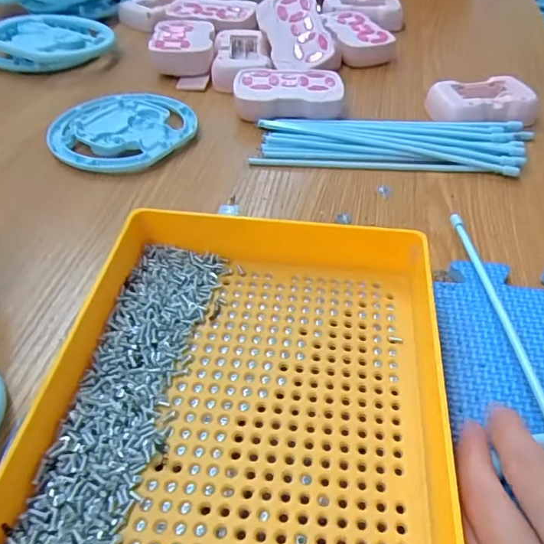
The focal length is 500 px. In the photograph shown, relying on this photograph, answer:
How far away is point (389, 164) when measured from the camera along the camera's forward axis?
365 millimetres

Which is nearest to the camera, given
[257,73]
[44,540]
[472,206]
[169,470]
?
[44,540]

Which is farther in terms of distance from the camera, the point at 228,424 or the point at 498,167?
the point at 498,167

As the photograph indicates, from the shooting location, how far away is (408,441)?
0.19m

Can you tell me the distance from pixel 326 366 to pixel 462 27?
543mm

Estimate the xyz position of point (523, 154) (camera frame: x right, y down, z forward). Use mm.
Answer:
(186, -87, 357)

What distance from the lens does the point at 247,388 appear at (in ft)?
0.70

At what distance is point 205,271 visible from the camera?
0.26 metres

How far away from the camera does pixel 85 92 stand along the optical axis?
450mm

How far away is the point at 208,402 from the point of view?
0.684ft

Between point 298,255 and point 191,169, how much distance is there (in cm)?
13.8

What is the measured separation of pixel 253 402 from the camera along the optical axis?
0.680ft

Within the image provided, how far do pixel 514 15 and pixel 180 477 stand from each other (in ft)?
2.25

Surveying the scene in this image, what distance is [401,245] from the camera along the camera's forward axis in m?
0.24

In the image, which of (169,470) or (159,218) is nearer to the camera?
(169,470)

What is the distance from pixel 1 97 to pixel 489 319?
42.9 cm

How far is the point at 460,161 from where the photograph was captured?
36.0cm

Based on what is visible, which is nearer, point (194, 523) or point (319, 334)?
point (194, 523)

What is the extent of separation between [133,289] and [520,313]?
198 millimetres

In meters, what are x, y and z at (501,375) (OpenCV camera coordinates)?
(0.109, 0.049, 0.226)

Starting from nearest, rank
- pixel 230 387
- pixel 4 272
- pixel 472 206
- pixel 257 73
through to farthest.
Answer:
pixel 230 387 → pixel 4 272 → pixel 472 206 → pixel 257 73

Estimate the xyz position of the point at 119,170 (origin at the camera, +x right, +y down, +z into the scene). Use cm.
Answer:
(-10.4, -7.0, 35.4)
